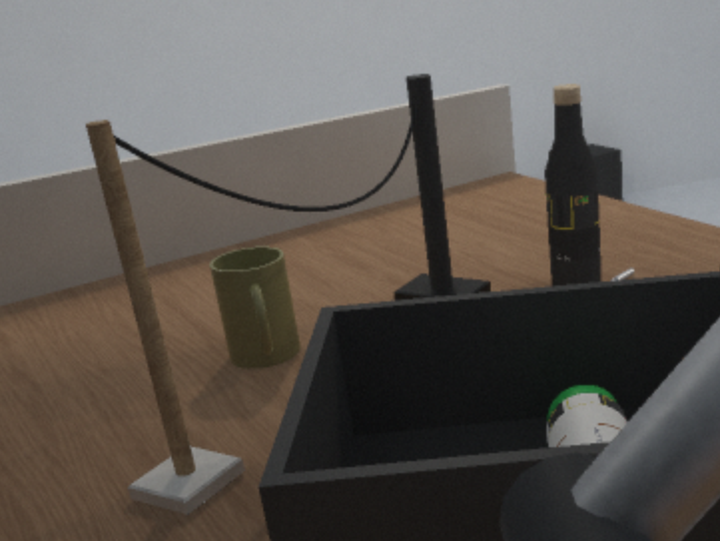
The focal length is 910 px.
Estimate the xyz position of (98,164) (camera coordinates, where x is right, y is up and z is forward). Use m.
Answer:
(-0.174, 0.072, 0.667)

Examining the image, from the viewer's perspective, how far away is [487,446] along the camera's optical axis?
73.9cm

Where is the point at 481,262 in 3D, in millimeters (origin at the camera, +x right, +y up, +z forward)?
(157, 11, 1160)

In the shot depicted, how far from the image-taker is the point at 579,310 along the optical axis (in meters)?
0.730

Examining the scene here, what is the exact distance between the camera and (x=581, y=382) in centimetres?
75.2

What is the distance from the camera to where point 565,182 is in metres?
0.982

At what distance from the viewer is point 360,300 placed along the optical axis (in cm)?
109.4

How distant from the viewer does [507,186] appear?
1482 mm

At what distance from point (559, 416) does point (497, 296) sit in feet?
0.391

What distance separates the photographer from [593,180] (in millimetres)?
986

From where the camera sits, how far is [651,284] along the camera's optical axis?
2.347 ft

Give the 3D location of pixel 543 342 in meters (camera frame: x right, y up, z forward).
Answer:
(0.153, -0.060, 0.743)

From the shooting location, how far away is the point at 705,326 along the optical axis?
0.723m
